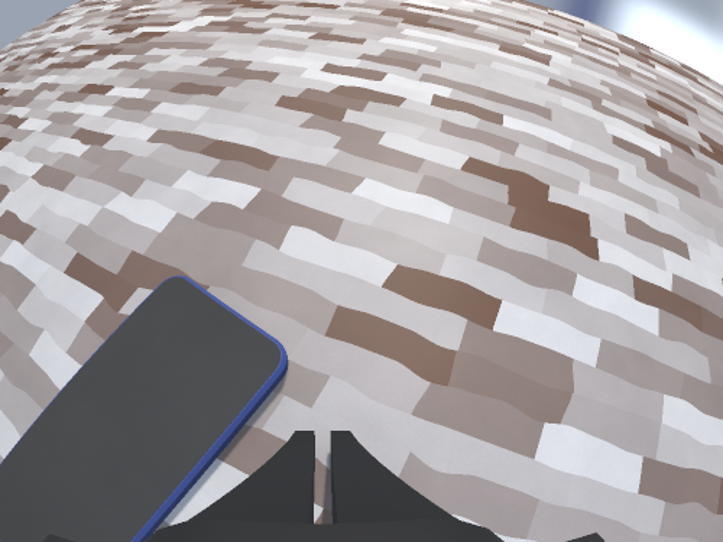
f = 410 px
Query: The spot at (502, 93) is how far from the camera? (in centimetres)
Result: 27.8
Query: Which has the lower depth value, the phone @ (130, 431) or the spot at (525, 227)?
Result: phone @ (130, 431)
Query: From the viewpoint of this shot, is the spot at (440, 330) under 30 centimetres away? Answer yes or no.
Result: Yes
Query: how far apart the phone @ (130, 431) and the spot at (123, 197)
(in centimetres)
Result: 14.3
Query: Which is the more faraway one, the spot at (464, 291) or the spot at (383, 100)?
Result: spot at (383, 100)
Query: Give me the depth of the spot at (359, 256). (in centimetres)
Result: 18.3
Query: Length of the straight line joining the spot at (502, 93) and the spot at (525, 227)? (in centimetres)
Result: 14.1
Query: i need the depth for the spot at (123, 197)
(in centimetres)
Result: 20.6
